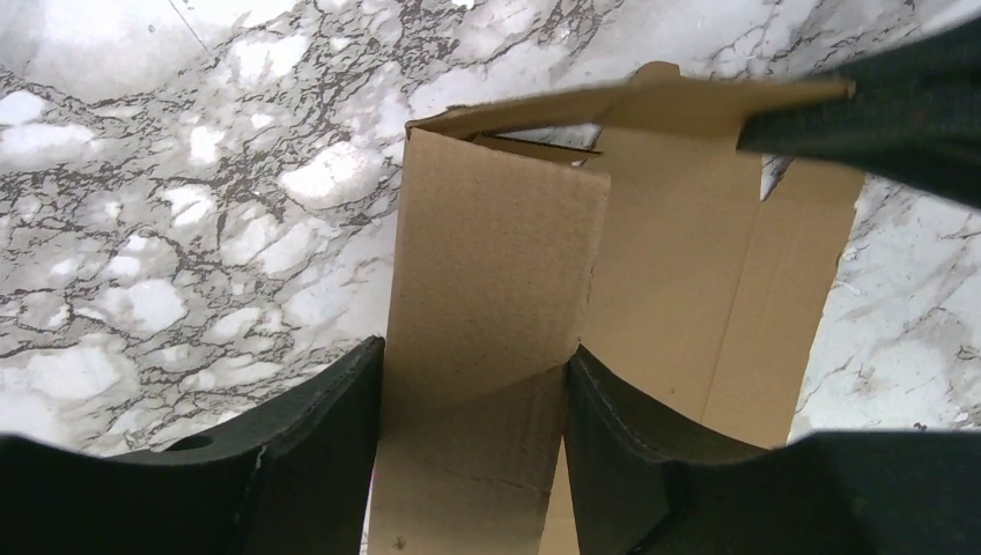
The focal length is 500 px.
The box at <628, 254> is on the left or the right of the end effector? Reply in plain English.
Aligning the TCP with the box at <628, 254> requires a shift to the right.

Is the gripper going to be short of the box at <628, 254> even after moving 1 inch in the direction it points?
yes

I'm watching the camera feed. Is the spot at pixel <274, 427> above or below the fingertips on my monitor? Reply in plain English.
The spot at pixel <274, 427> appears below the fingertips in the picture.

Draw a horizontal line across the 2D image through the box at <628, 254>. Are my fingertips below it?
Yes.

